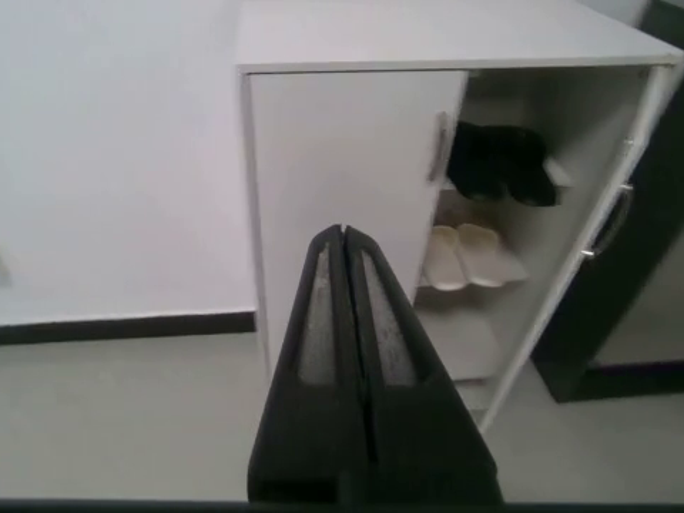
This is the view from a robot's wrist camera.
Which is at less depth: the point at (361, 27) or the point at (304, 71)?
Measured from the camera, the closer of the point at (361, 27) and the point at (304, 71) is the point at (304, 71).

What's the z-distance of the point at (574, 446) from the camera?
Relative to the camera, the point at (574, 446) sits at a depth of 1.103 m.

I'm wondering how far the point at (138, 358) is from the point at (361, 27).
Measured point to point, the point at (361, 27) and the point at (138, 358) are 0.922 m apart.

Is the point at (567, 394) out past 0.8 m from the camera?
Yes.

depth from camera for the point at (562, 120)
The point at (562, 120) sits 0.815 m from the camera.

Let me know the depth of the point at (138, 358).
The point at (138, 358) lies at roughly 1.125 m from the camera.

